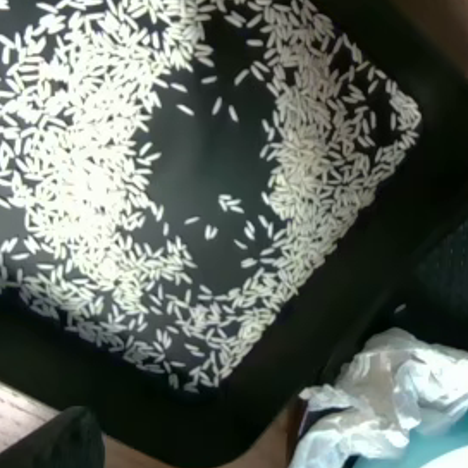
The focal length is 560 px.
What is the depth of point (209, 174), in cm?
22.6
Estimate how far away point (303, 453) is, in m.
0.246
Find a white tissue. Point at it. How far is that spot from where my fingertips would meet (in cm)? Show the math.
Where the fingertips would meet: at (298, 436), depth ≈ 9.5 cm
White tissue: at (408, 384), depth ≈ 24.0 cm
Ahead = object depth - fingertip depth = 24.0 - 9.5 = 14.5 cm
Right of the fingertips ≈ 4.6 cm
Down from the fingertips ≈ 2.9 cm
Straight-line distance = sqrt(ahead^2 + right^2 + down^2) = sqrt(14.5^2 + 4.6^2 + 2.9^2) = 15.5 cm
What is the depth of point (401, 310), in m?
0.256
